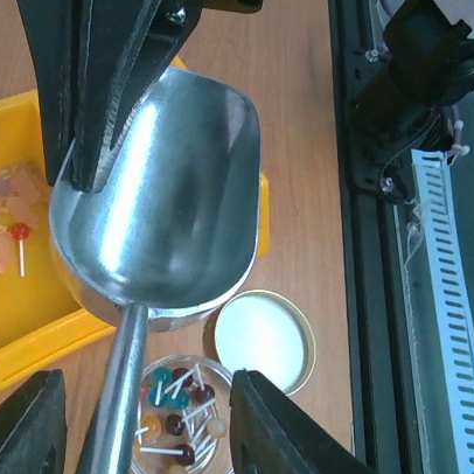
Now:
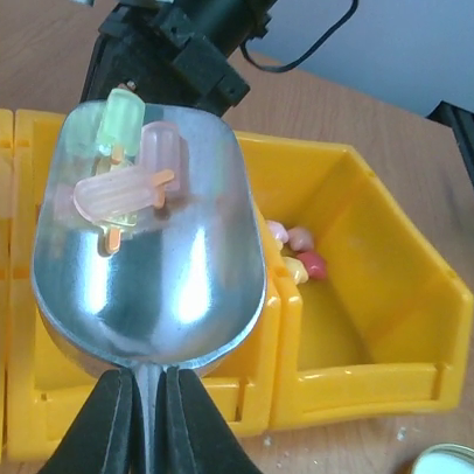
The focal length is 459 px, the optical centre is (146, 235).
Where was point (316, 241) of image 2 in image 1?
hidden
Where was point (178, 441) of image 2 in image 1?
on the gripper
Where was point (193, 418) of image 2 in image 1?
on the gripper
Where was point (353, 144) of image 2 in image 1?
[218, 18]
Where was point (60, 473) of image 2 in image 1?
on the gripper
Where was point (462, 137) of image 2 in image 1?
out of view
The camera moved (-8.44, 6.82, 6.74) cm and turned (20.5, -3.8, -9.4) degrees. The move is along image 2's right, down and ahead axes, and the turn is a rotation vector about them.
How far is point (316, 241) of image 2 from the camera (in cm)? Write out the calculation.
In image 1: hidden, so can't triangulate
Estimated depth ≈ 35.7 cm
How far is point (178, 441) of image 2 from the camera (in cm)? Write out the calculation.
In image 1: it moves with the camera, so can't triangulate
Estimated depth ≈ 6.5 cm
